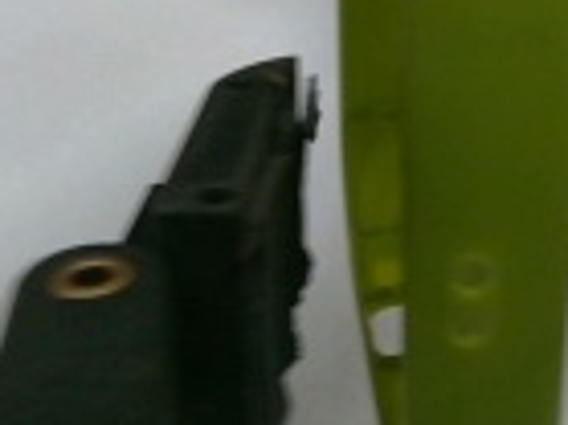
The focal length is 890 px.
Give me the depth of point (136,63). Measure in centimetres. 30.8
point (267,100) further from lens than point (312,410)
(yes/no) No.
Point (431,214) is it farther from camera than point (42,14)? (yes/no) No.
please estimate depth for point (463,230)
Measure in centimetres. 6.7
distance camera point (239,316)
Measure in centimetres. 7.8
